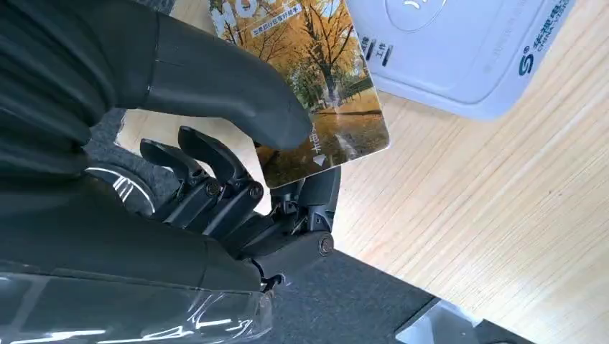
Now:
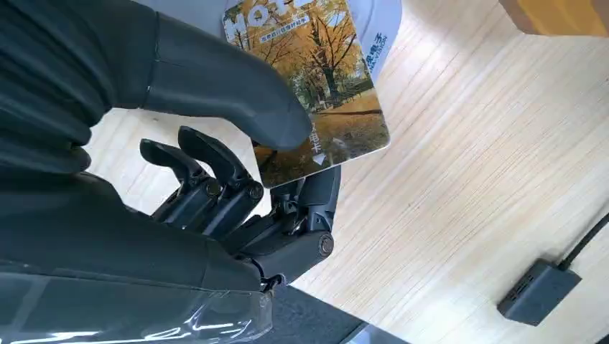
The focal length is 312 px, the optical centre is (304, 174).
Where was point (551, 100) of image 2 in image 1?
out of view
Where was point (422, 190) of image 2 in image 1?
[562, 181]
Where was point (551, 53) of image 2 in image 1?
out of view
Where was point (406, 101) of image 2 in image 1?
[559, 80]
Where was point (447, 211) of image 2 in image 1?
[588, 203]
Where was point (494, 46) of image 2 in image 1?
out of view
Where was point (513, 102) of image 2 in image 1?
out of view
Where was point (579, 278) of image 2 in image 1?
out of view
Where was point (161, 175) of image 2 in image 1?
hidden
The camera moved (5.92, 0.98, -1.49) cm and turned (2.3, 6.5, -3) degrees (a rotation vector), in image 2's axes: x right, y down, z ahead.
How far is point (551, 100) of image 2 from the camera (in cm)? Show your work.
Same point in image 1: out of view, so can't triangulate
Depth by eye ≈ 22.7 cm
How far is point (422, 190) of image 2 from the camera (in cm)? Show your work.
Same point in image 1: (562, 181)
Lens distortion: small
Without the rotation = (562, 181) rotated by (-2.3, -6.5, 3) degrees = (507, 204)
Parallax in x = 507 - 422 = 85 px
Pixels from centre = 507 - 304 = 203 px
Depth = (focal length * move right - pixels from centre * move ahead) / parallax = (312 * 5.92 - 203 * (-1.49)) / 85 = (1847.04 - (-302.47)) / 85 = 2149.51 / 85 = 25.3 cm
